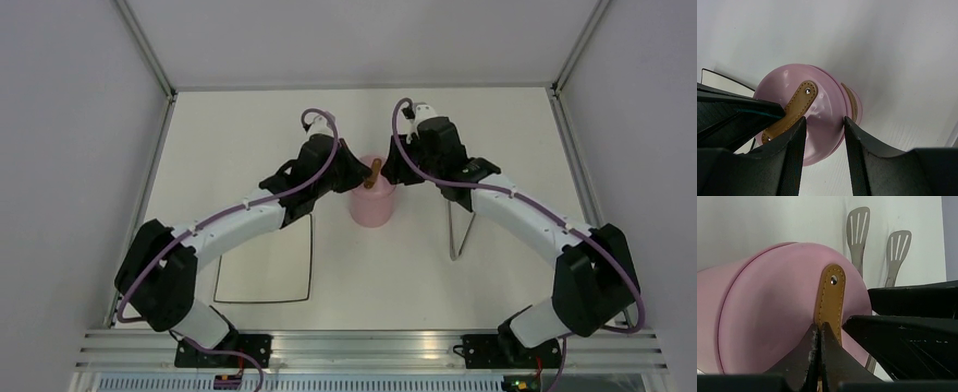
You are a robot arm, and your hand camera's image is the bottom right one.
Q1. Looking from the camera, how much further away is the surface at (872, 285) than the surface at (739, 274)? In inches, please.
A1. roughly 11.9 inches

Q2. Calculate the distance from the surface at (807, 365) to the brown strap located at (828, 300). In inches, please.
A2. roughly 2.9 inches

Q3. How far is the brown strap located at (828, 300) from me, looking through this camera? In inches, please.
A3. roughly 6.1 inches

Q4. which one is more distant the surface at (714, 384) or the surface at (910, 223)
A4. the surface at (910, 223)

